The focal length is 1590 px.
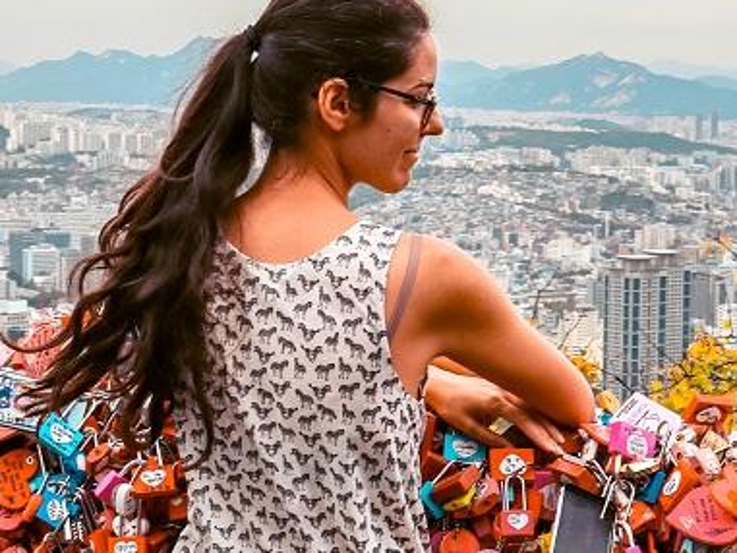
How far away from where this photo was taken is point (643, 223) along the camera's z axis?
1200 cm

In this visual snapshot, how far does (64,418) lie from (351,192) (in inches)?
32.0

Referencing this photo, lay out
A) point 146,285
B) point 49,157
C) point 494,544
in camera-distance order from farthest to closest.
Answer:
1. point 49,157
2. point 494,544
3. point 146,285

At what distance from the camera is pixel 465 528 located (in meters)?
2.20

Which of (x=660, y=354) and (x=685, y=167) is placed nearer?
(x=660, y=354)

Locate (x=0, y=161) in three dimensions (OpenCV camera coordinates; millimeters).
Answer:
(-3657, -1148, 15846)

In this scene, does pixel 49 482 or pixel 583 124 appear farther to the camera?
pixel 583 124

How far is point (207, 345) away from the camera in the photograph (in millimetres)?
1750

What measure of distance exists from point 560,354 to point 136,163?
2.23 ft

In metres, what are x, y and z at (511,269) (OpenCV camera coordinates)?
(0.73, -0.04, 8.14)

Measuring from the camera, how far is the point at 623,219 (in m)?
12.1

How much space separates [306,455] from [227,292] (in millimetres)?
196

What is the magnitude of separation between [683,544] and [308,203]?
73cm

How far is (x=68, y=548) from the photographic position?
96.9 inches

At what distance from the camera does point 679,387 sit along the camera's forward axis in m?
6.56

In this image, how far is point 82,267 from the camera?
187 cm

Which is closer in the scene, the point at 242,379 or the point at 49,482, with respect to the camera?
the point at 242,379

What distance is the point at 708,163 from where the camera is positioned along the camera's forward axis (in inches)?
659

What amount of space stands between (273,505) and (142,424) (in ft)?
0.88

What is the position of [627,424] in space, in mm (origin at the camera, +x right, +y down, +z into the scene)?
(346, 197, 2133)

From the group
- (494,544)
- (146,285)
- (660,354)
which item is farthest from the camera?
(660,354)

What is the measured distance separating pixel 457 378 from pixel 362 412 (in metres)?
0.47

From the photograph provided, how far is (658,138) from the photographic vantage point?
1836cm
